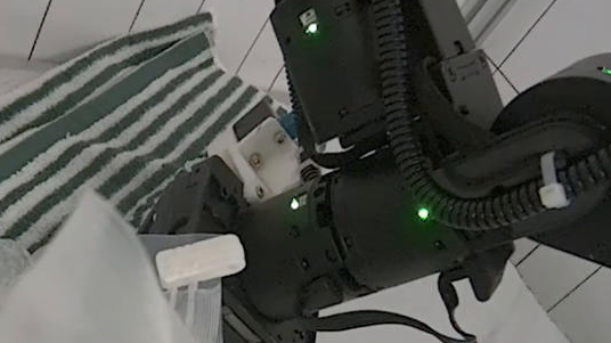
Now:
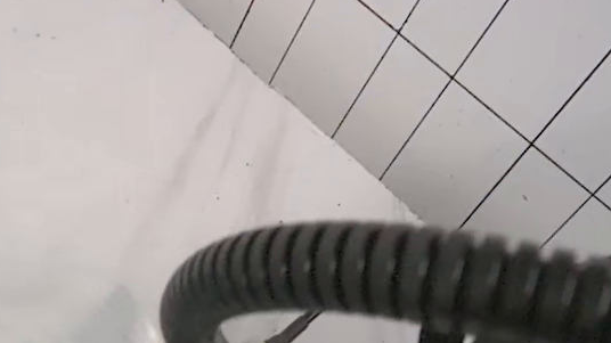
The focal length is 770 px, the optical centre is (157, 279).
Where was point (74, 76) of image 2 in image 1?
hidden
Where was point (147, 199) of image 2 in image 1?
out of view
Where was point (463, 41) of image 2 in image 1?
out of view
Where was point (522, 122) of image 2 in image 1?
out of view
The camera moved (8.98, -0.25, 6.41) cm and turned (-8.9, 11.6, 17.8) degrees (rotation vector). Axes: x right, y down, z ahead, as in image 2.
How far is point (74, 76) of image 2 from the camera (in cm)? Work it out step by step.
In image 1: hidden, so can't triangulate
Estimated depth ≈ 57.6 cm
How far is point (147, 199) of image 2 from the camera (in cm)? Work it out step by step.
In image 1: out of view, so can't triangulate
Estimated depth ≈ 51.8 cm
